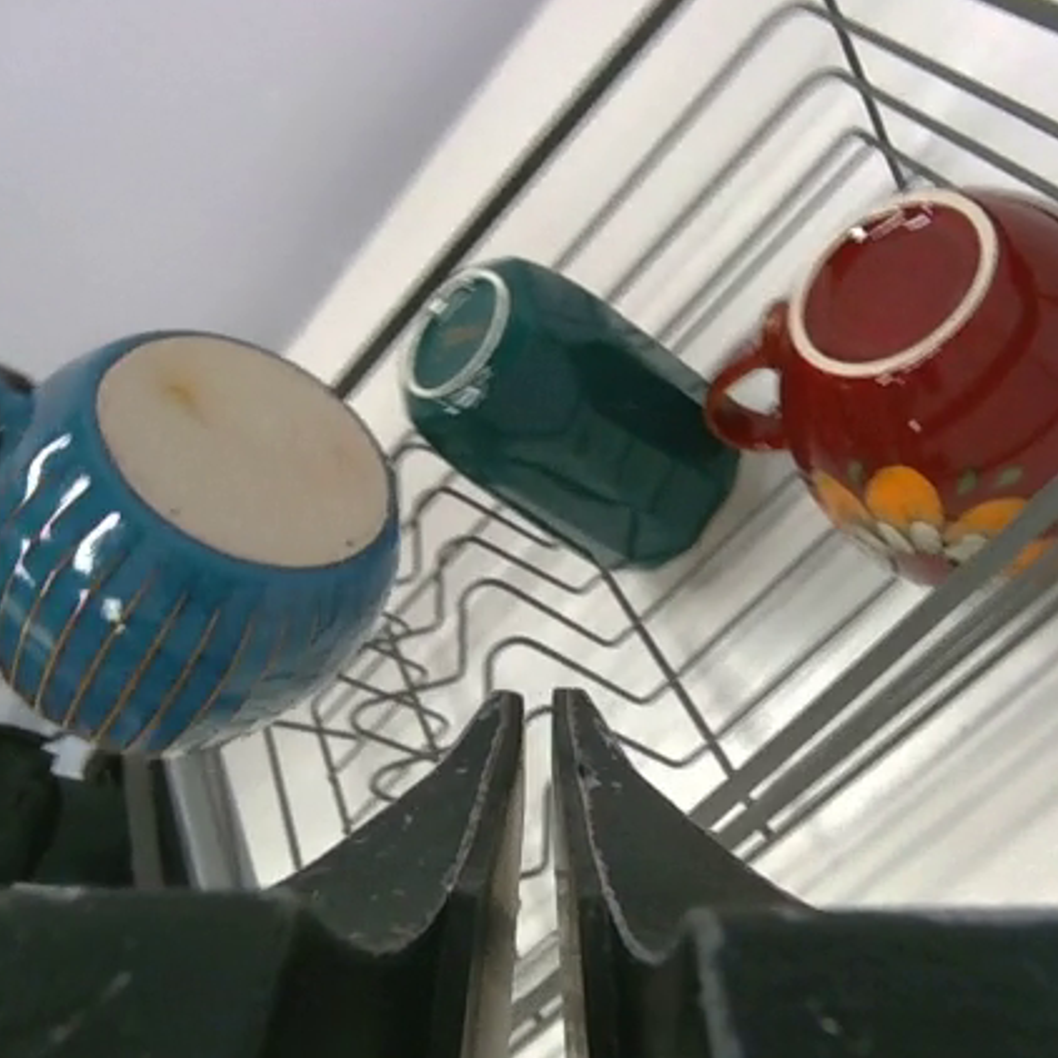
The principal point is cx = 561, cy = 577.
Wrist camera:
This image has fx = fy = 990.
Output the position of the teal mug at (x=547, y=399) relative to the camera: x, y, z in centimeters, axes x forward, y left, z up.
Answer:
30.6, 0.4, 5.5
